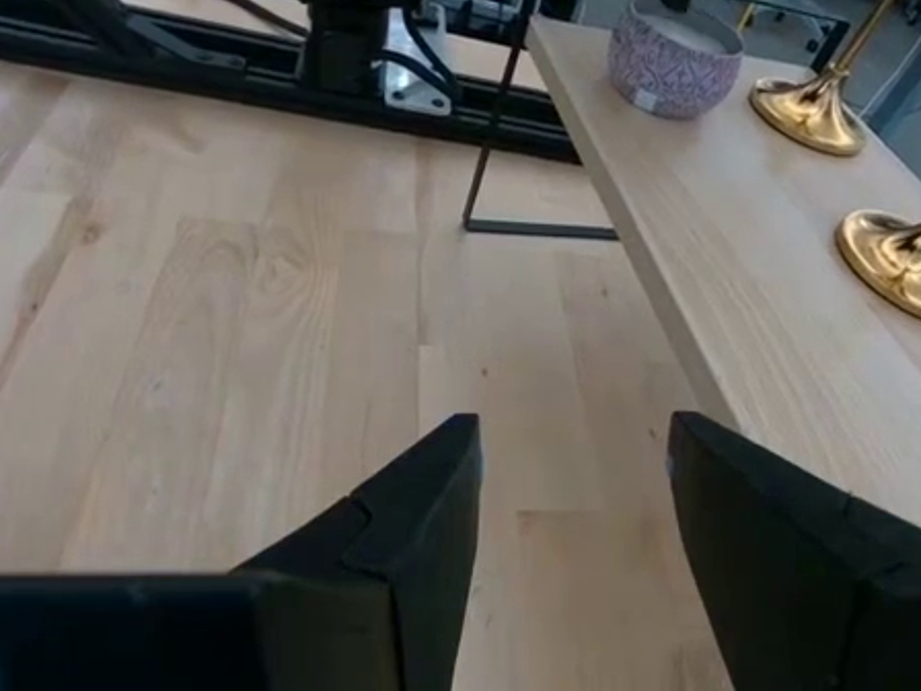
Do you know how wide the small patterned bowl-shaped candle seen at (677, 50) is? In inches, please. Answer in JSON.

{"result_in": 2.4}

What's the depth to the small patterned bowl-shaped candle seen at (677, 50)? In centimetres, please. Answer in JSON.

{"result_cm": 29.0}

